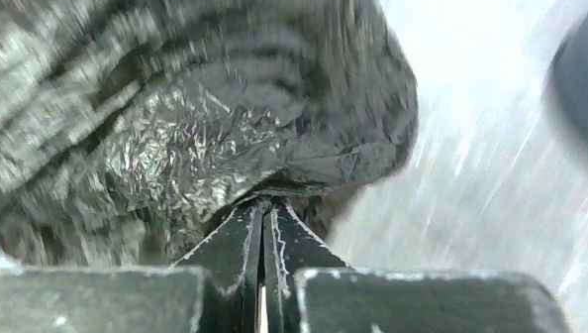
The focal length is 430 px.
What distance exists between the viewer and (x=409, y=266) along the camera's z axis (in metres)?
0.43

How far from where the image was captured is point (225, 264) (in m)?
0.08

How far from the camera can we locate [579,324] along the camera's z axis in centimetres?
39.4

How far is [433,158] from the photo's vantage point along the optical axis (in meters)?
0.47

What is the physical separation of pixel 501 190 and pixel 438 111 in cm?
10.6

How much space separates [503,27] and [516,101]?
0.10 metres

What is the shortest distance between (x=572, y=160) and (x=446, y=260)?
0.16 m

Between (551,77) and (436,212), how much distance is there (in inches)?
7.87

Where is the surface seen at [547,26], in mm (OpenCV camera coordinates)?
(290, -161, 497)

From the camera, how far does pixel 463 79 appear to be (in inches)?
19.37

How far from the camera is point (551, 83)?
473 millimetres

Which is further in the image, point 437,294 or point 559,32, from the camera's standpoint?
point 559,32

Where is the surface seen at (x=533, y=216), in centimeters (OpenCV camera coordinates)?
(23.1, 4.8, 43.0)

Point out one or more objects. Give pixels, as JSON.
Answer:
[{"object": "wrinkly film", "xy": [147, 104]}]

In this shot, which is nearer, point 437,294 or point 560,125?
point 437,294

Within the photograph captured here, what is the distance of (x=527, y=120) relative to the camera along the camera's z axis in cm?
46.4

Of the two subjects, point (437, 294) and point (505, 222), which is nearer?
point (437, 294)

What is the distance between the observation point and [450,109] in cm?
48.2
